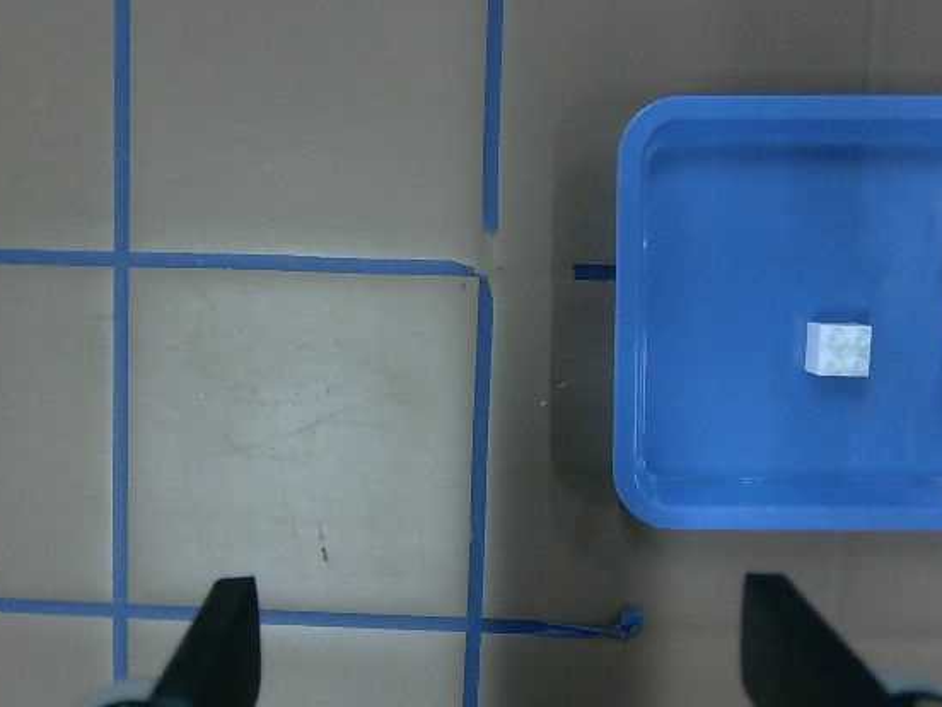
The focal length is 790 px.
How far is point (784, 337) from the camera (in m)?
0.510
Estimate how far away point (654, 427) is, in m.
0.516
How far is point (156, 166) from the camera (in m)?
0.517
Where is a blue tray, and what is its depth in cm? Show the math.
Position in the image: (773, 212)
Endpoints: (799, 98), (799, 528)
Apparent size = 528 - 98 = 430 px
True size ≈ 26.2 cm
Depth = focal length * true size / apparent size = 790 * 26.2 / 430 = 48.1 cm
